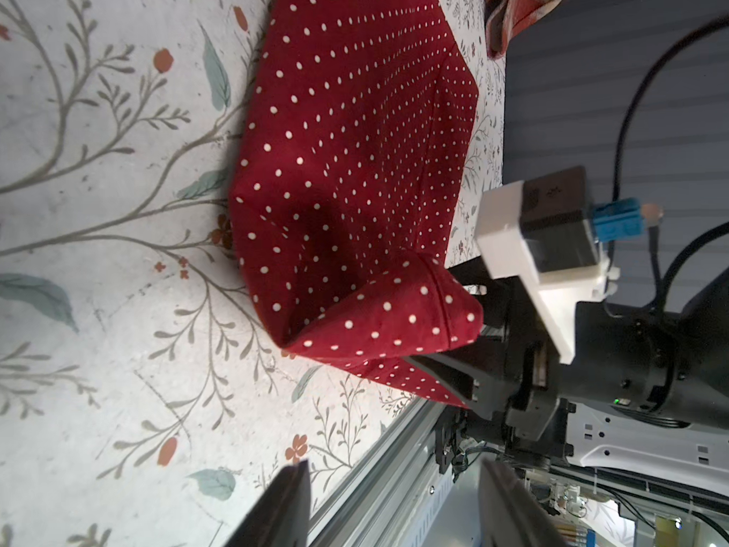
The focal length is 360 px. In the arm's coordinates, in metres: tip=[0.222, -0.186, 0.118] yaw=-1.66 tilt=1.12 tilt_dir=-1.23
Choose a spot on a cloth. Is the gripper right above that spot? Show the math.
Cloth: at (364, 100)
Where the gripper would land: (157, 402)
Offset right in the picture ≈ 0.137 m
Offset up in the picture ≈ 0.151 m
Picture right, in the arm's axes = (cos(yaw), sin(yaw)) = (cos(-1.66), sin(-1.66)) = (-0.089, -0.996)
Picture up, in the arm's axes = (-sin(yaw), cos(yaw)) = (0.996, -0.089)
Move = offset right * picture right + offset up * picture up = 0.137 * (-0.089, -0.996) + 0.151 * (0.996, -0.089) = (0.138, -0.150) m
Goal = tip + move = (0.222, -0.186) + (0.138, -0.150) = (0.360, -0.336) m
Distance to move = sqrt(0.138^2 + (-0.150)^2) = 0.204 m
Lined up (within 0.02 m)? 0.204 >= 0.02, so no
